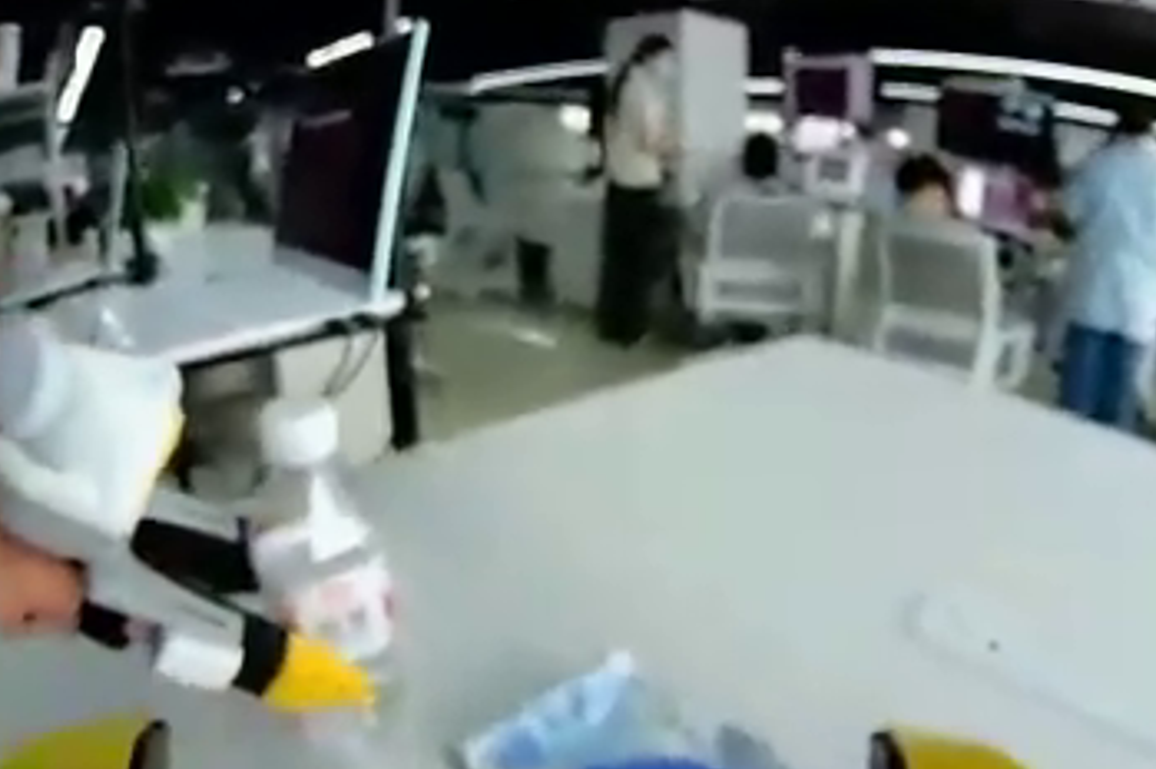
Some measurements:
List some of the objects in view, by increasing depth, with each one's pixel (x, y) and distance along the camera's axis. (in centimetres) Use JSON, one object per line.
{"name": "clear plastic bottle", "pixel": [322, 568], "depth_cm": 27.8}
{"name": "computer monitor", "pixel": [342, 174], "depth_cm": 64.0}
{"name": "white chair", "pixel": [939, 299], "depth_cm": 203.5}
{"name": "green potted plant", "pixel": [170, 200], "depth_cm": 256.9}
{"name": "white chair", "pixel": [760, 260], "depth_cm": 287.9}

